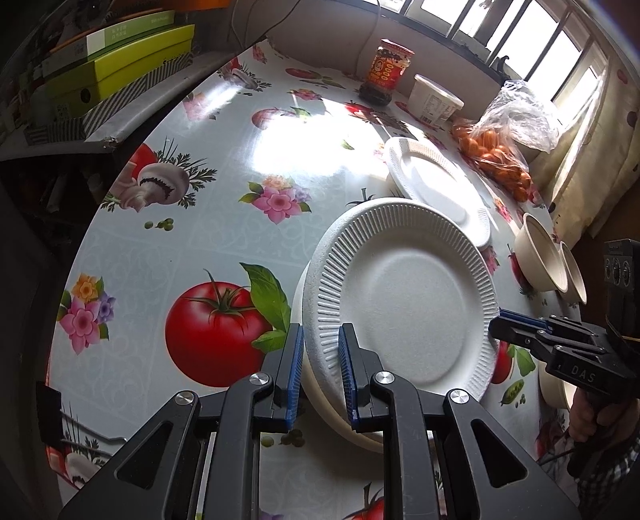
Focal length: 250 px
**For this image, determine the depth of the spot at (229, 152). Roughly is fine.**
It's about 214 mm away.

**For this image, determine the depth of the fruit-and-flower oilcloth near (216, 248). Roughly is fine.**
It's about 164 mm away.

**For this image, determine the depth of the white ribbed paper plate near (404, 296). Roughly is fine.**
It's about 162 mm away.

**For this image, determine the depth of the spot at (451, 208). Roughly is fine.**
It's about 269 mm away.

